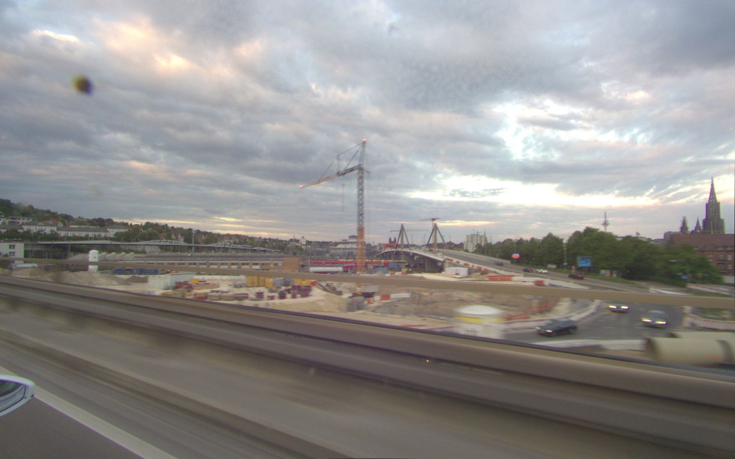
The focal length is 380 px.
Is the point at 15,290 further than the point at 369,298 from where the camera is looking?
No

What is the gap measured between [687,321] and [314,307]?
165 feet

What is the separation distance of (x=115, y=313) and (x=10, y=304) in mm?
4217

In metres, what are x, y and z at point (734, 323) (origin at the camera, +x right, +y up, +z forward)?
(41.34, -9.41, 42.42)

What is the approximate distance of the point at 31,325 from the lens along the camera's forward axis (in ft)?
19.3

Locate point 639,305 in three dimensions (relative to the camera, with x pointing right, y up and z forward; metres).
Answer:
(41.96, -10.32, 58.13)

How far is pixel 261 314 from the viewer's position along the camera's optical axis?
57821mm

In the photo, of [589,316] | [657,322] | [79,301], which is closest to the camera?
[79,301]

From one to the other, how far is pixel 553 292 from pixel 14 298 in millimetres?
79371

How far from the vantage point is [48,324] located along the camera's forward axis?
19.4 feet

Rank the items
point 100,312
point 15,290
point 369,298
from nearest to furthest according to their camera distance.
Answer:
1. point 100,312
2. point 15,290
3. point 369,298

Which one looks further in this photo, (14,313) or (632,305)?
(632,305)

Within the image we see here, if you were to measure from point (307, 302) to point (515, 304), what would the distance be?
1755 inches

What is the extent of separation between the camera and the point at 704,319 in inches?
1745

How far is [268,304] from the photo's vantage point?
200ft

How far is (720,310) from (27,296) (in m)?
74.0

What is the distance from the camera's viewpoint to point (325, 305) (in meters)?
64.3

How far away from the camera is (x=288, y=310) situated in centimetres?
6066

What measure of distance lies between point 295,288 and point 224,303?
11689 millimetres

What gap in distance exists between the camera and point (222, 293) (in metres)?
63.6

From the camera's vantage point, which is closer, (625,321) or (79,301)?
(79,301)

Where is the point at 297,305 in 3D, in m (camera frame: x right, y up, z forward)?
(-11.61, -10.93, 61.99)

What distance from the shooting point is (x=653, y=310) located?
180ft
